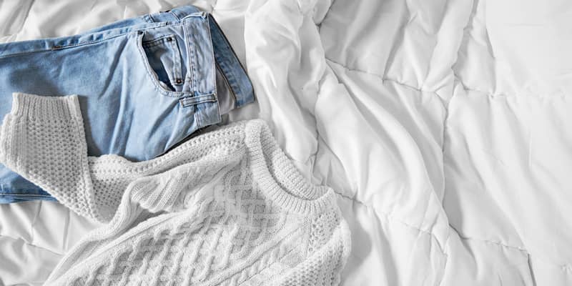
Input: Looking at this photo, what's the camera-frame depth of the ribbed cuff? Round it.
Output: 98 centimetres.
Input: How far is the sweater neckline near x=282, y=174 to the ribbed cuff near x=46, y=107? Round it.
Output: 43 centimetres.
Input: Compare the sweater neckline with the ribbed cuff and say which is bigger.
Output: The sweater neckline.
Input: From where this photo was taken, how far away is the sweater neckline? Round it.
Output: 97 centimetres.
